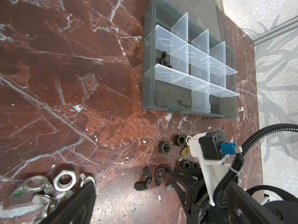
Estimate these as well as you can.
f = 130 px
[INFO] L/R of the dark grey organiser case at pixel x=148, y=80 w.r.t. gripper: left
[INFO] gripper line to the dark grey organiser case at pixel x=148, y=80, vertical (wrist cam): 0.036 m up
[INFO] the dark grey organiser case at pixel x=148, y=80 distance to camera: 0.229 m
